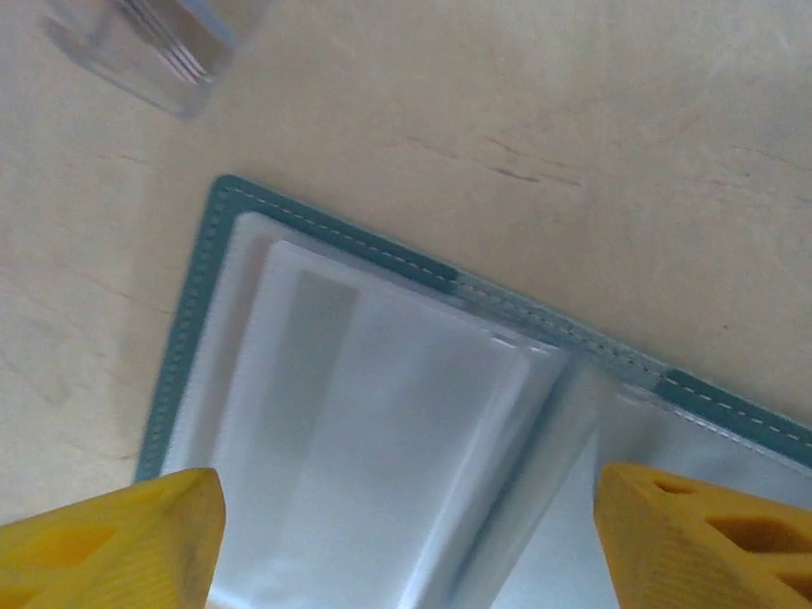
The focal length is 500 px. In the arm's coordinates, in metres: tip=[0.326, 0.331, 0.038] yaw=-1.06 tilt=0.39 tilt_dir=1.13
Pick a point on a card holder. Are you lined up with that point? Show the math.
Card holder: pixel (407, 424)
Spot straight below the gripper: (420, 467)
Error right in the image ≈ -0.003 m
Error up in the image ≈ 0.010 m
Image right, in the arm's axes = (cos(yaw), sin(yaw)) = (cos(-1.06), sin(-1.06)) = (0.489, -0.872)
Image up, in the arm's axes = (-sin(yaw), cos(yaw)) = (0.872, 0.489)
Move = error right × image right + error up × image up = -0.003 × (0.489, -0.872) + 0.010 × (0.872, 0.489) = (0.007, 0.008) m
New position = tip + move = (0.326, 0.331) + (0.007, 0.008) = (0.333, 0.339) m
Distance to move = √(0.007² + 0.008²) = 0.011 m
Lined up (within 0.02 m)? 0.011 < 0.02, so yes
